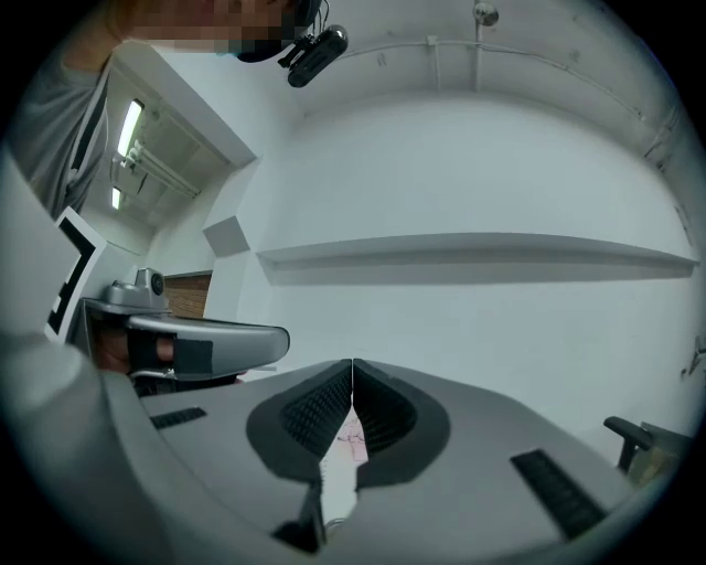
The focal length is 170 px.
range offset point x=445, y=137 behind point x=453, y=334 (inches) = 4
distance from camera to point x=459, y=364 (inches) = 21
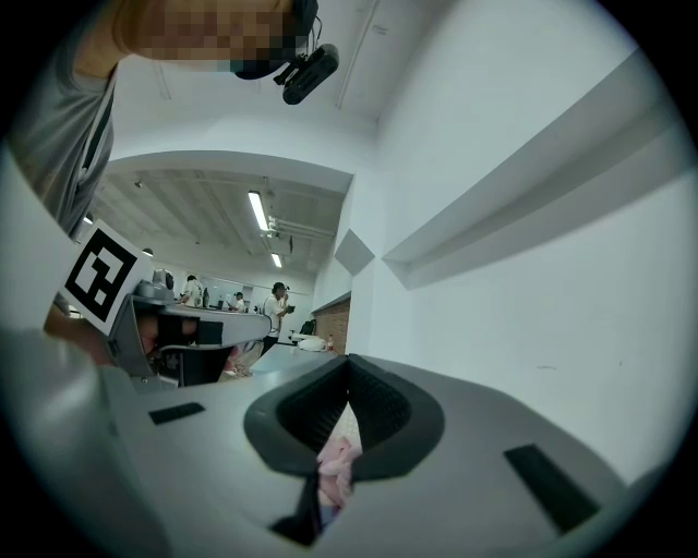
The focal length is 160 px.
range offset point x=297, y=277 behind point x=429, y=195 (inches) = 201
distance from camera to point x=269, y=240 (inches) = 140
